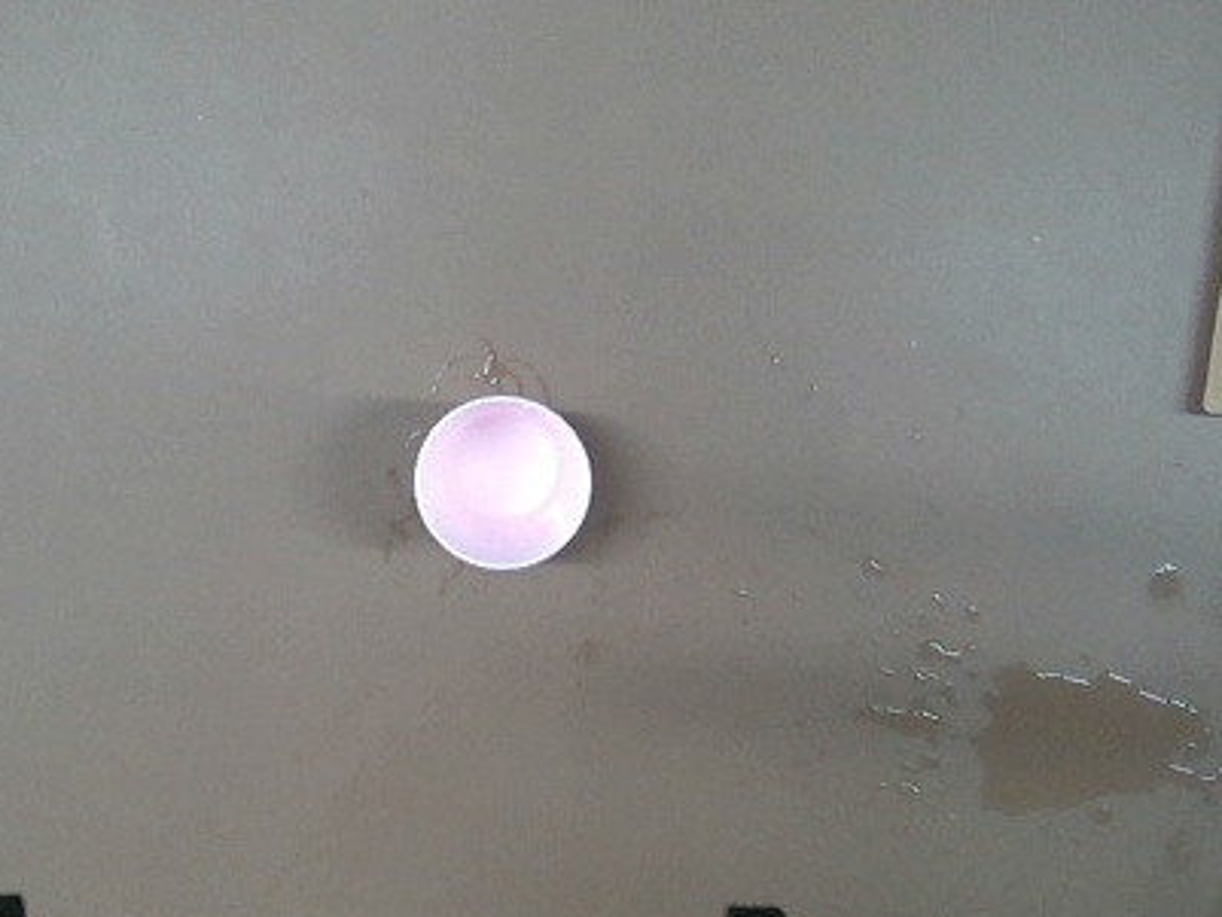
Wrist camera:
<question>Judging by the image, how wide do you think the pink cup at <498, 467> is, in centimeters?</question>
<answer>Approximately 8.4 cm.</answer>
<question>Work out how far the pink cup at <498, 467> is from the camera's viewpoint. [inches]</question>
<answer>Roughly 23.4 in.</answer>
